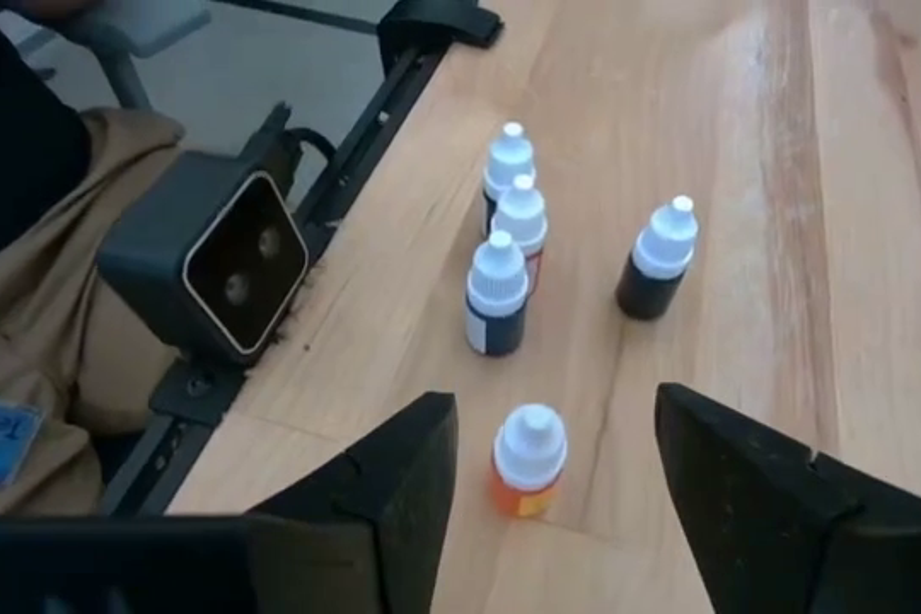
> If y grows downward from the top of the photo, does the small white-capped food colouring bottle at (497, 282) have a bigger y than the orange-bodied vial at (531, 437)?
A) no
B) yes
A
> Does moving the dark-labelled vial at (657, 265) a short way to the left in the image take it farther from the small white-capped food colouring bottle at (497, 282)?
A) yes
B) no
B
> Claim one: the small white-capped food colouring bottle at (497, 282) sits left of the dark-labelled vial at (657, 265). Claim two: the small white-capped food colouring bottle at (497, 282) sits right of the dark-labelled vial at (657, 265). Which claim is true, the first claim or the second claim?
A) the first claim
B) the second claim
A
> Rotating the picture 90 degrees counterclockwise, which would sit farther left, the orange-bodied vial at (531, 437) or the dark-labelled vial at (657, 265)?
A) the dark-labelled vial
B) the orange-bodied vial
A
